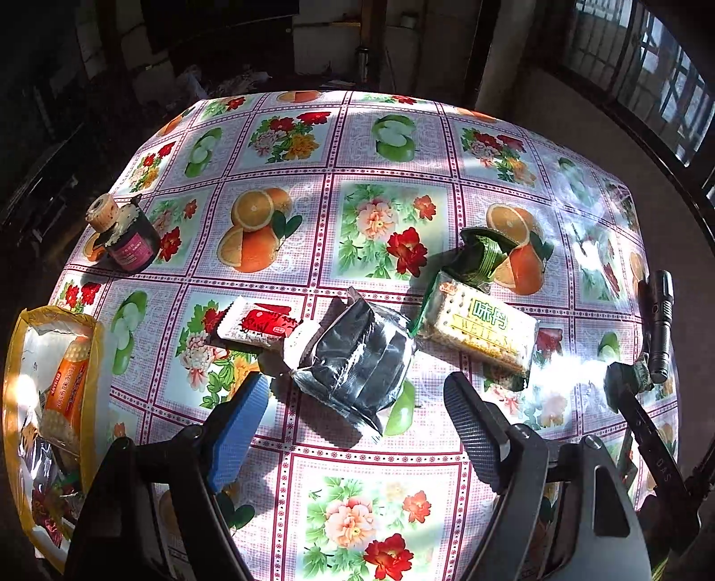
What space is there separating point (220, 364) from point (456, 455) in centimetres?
18.7

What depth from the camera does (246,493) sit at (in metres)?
0.146

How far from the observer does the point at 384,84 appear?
1.521 meters

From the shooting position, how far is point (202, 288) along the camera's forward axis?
221 millimetres

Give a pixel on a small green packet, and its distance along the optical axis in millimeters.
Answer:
(481, 261), 194 millimeters

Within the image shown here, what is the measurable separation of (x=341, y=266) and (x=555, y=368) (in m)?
0.214

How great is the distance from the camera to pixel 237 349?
0.197 m

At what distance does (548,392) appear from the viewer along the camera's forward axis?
184 mm

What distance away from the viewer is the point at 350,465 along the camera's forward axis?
16.0 centimetres

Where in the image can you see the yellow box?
(96, 357)

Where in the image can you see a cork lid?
[103,213]

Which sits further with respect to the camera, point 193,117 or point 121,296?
point 193,117

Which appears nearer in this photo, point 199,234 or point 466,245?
point 466,245

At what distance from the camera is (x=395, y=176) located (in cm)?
24.4

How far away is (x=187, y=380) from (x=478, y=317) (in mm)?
231

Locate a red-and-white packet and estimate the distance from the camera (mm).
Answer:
[257, 328], 184 mm

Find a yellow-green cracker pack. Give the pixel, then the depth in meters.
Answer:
[481,328], 0.188 meters

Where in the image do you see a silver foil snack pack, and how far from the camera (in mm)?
(358, 362), 170 mm

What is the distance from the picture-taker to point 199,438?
2.70 inches

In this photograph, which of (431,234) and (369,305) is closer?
(369,305)

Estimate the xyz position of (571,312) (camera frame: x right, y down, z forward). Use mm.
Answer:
(212, 11, 210)

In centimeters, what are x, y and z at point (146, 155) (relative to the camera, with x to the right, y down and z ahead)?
(-35.5, -24.6, 31.3)

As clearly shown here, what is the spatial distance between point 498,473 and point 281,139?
1.113ft
